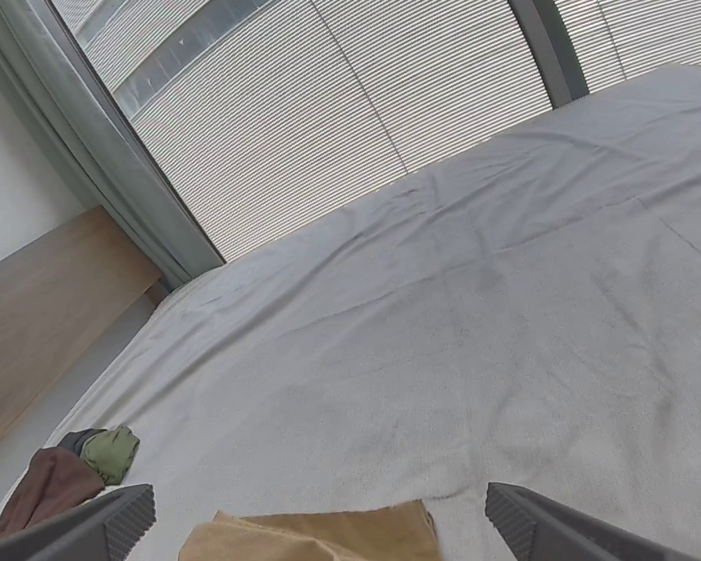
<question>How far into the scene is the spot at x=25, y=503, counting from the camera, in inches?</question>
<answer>15 inches.</answer>
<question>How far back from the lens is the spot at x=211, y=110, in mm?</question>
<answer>1157 millimeters.</answer>
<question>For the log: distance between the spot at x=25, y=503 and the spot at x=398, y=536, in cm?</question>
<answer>61 centimeters.</answer>
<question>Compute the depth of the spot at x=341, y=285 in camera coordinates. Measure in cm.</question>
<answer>61 centimeters.</answer>
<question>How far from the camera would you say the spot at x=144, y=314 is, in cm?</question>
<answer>125 centimeters.</answer>
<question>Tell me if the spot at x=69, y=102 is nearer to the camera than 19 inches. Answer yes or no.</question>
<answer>No.</answer>
